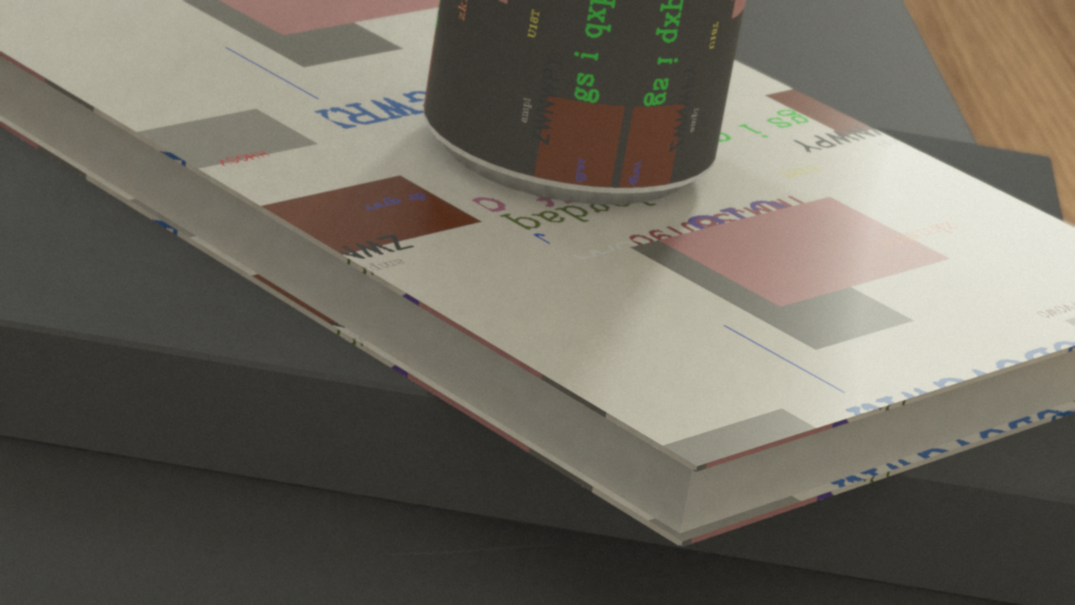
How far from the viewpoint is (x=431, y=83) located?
62.0cm

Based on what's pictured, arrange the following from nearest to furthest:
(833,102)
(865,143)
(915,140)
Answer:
(865,143)
(915,140)
(833,102)

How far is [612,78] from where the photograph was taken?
59.7cm

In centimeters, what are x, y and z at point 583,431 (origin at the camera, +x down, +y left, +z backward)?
(2.0, -0.7, -54.4)

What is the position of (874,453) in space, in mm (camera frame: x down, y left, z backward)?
(24, -54, -562)

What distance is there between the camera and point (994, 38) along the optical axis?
2788 mm

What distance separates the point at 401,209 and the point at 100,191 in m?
0.058

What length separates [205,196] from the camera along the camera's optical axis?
1.973ft

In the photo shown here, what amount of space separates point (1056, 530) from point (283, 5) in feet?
0.642

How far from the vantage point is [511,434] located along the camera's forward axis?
55.5 centimetres

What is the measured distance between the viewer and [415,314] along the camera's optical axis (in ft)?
1.863

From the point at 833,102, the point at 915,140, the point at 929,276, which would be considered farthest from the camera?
the point at 833,102

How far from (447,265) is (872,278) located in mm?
76

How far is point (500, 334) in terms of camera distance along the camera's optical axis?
1.828 feet

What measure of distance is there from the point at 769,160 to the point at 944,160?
0.065m

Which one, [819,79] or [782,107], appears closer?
[782,107]

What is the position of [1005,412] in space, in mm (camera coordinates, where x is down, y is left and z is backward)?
(18, -78, -585)

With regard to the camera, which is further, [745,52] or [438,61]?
[745,52]

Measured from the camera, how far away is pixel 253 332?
0.576 m

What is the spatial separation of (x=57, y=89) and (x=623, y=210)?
0.339 ft

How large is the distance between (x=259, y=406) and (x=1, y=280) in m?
0.049

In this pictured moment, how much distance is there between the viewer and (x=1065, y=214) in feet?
8.092
